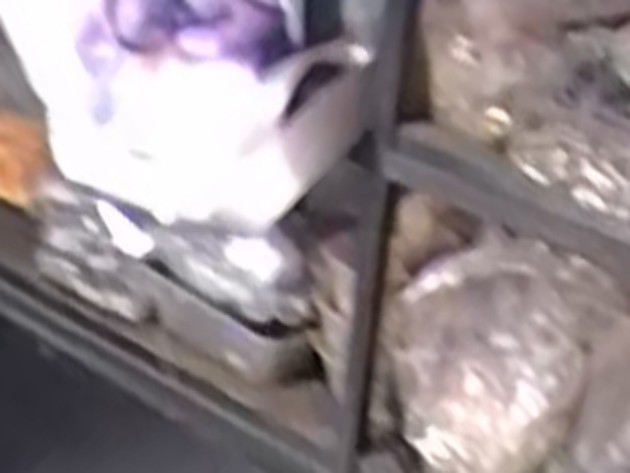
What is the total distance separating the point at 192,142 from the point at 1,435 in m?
0.46

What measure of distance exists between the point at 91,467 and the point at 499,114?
1.830 ft

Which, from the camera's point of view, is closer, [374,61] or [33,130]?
[374,61]

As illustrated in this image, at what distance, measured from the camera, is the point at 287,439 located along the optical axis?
114.1 centimetres

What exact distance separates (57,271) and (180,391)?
0.15 metres

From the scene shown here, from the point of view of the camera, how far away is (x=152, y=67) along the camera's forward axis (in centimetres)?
104.7

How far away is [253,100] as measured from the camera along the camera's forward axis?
1.01 m

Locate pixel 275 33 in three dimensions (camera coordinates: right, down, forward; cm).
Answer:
(-2.7, -13.8, 102.1)

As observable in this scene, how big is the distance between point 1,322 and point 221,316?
25.6 centimetres

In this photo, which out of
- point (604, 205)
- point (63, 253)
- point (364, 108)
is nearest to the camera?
point (604, 205)

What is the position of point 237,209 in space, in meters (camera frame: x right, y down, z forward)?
(-0.051, -0.018, 1.007)

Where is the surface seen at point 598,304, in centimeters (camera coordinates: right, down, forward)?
(19.8, 4.8, 103.5)

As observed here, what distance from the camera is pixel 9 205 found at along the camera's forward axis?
1305 millimetres

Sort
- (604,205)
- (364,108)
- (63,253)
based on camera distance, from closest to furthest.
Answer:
(604,205) < (364,108) < (63,253)

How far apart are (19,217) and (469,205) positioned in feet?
1.56

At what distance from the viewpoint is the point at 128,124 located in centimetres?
105.8

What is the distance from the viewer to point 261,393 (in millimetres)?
1158

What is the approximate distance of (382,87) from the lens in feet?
3.14

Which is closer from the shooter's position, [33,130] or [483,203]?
[483,203]

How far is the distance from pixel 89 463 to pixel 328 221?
1.029ft

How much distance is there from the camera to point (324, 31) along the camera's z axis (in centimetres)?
102.3

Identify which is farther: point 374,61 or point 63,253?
point 63,253

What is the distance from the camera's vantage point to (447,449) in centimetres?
102.4
